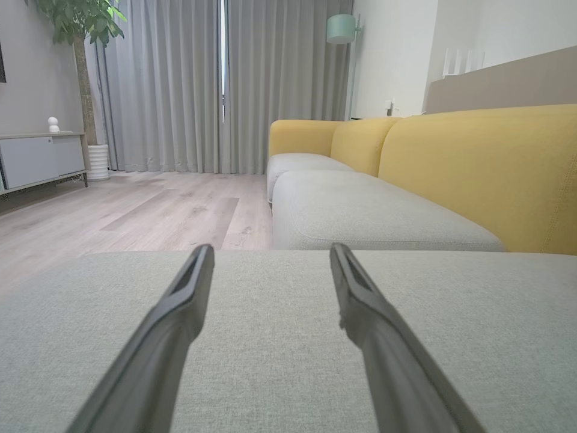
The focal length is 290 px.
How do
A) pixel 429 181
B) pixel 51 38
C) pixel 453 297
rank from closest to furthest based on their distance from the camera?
pixel 453 297
pixel 429 181
pixel 51 38

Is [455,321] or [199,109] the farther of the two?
[199,109]

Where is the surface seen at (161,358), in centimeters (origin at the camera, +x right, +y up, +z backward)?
(-2.8, -3.1, -6.1)

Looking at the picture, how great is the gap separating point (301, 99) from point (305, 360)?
3.660m

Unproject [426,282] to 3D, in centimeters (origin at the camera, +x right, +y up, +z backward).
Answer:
(18.4, -8.9, -39.8)

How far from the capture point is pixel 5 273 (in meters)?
1.067

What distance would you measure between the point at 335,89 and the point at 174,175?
2158 mm

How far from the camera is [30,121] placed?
229.9 centimetres

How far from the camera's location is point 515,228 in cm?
77.8

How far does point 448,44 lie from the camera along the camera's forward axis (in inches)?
69.62

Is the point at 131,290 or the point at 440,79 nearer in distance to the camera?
the point at 131,290

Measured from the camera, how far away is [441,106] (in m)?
1.683

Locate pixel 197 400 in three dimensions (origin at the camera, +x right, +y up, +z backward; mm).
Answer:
(-70, -142, -214)

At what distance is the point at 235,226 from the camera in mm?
1766

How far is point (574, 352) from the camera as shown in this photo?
285 mm

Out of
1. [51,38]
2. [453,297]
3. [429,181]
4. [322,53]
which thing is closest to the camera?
[453,297]

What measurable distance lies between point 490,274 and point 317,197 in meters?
0.593

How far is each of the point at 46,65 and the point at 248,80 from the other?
1990 mm

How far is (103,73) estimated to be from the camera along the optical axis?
10.935 feet

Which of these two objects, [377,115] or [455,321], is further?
[377,115]

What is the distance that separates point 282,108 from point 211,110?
0.857 meters

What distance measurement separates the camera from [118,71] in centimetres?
334.2

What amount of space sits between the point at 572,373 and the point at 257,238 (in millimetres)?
1387
